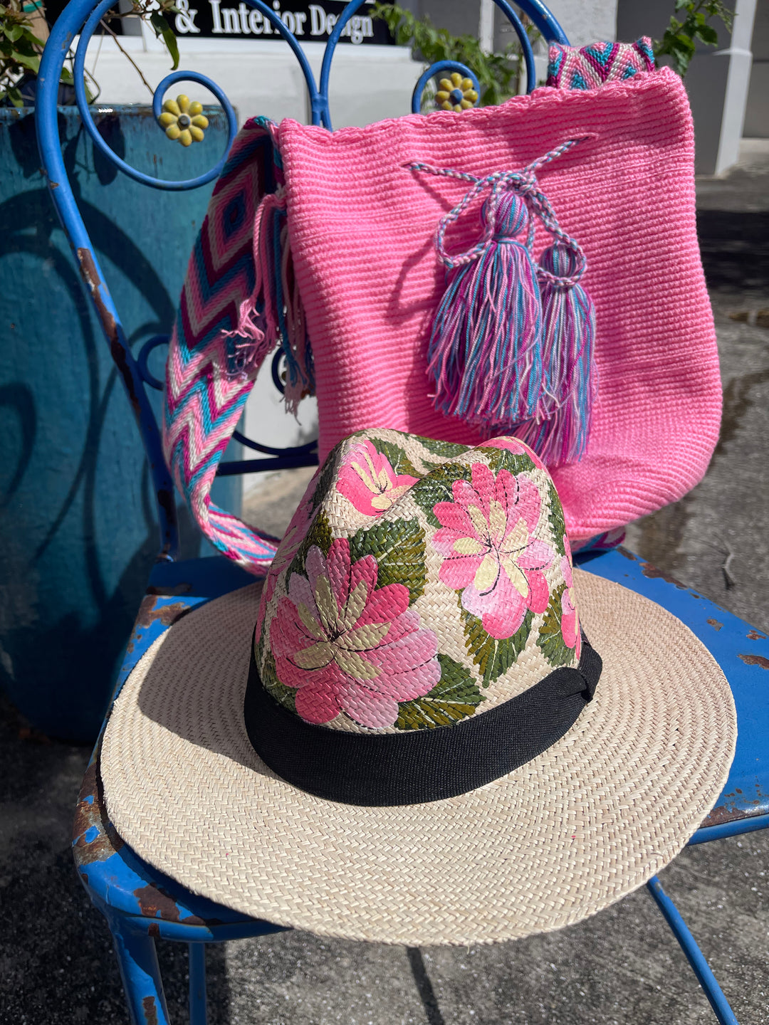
### Do you think the hand painted straw hat @ (x=419, y=712) or the pink tassel @ (x=489, y=321) is closer to the camera? Tell me briefly.
the hand painted straw hat

### How far away does the pink crochet bag @ (x=402, y=283) sit from the point where this was shot? Tell me briefly.
Around 78.3 centimetres.

### I'd like the distance from the camera to the braided cord @ (x=496, y=191). Tell me briefly.
About 77.3 centimetres.

### I'd like to know the distance between the blue and pink tassel @ (x=516, y=321) and the pink tassel @ (x=489, y=321). Tell me briefly.
Estimated: 1.7 centimetres.

### What's farther from the viewpoint: the blue and pink tassel @ (x=516, y=321) or the hat crown @ (x=417, y=584)? Answer in a sentence.
That would be the blue and pink tassel.

### Range to the surface at (x=342, y=297)? Tell me briefly.
About 75.6 centimetres from the camera.

### i need the depth for the surface at (x=326, y=541)
Answer in a sentence.
I'd estimate 62.1 centimetres.

### The surface at (x=183, y=215) — depth? Answer in a sentence.
It's about 100.1 centimetres away.

